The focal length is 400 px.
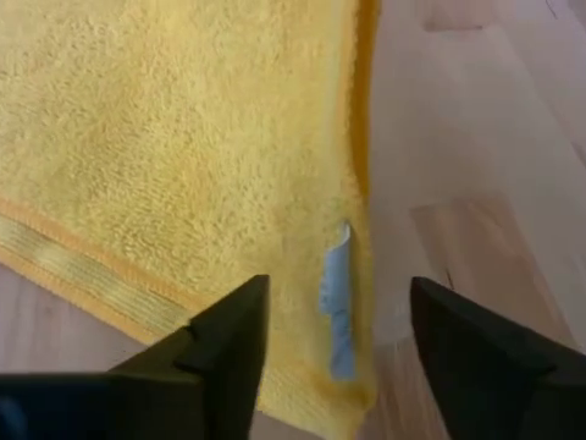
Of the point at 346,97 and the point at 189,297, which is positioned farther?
the point at 346,97

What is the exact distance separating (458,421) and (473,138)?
136 mm

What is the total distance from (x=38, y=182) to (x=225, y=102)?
0.081 metres

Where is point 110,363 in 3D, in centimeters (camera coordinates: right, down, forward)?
(-6.3, 4.9, 13.7)

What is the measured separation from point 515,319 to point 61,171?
7.35 inches

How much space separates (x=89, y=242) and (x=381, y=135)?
0.422 ft

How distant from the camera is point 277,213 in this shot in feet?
0.493

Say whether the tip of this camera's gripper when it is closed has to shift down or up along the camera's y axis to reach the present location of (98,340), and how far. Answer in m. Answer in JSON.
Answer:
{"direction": "down", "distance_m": 0.022}

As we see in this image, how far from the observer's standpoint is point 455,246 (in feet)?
0.518

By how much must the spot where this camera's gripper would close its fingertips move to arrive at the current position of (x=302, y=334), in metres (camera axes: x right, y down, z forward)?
(-0.010, 0.019, 0.028)

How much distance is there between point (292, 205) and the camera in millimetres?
152

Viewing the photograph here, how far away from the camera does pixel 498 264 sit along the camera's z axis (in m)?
0.156

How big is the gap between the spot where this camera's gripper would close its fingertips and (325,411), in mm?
47

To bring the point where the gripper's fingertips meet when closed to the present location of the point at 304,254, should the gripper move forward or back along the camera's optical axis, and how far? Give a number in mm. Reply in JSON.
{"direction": "forward", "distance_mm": 36}

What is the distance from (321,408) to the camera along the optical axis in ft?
0.422

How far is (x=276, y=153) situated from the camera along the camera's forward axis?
160mm

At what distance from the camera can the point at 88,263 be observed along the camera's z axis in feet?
0.490

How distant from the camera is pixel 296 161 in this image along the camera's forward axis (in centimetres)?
15.9

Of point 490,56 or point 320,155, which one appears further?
point 490,56

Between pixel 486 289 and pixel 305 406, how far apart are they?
3.25 inches

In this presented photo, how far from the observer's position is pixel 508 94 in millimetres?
188

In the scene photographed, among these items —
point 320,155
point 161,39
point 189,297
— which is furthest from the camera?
point 161,39

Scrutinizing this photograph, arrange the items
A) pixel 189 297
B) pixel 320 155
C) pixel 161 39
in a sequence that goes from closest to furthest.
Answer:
pixel 189 297
pixel 320 155
pixel 161 39

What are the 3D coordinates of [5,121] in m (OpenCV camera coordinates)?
(-0.118, -0.041, 0.165)

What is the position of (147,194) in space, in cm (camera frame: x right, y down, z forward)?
(-5.7, -1.0, 15.6)

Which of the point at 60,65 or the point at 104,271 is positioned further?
the point at 60,65

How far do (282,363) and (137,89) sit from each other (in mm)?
129
